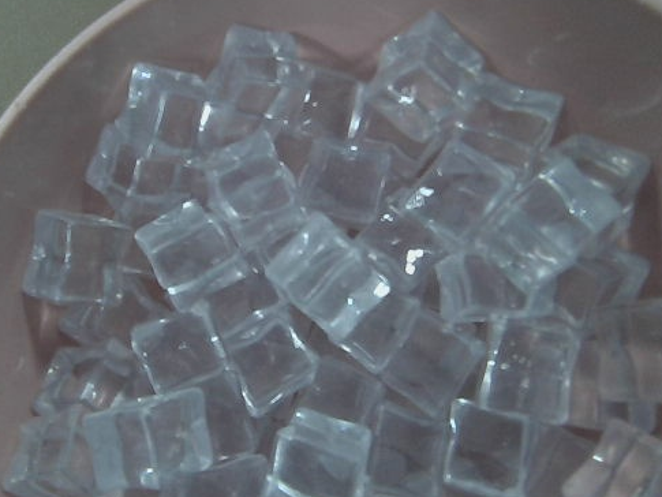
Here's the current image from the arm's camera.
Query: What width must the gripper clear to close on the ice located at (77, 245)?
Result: 2.0 centimeters
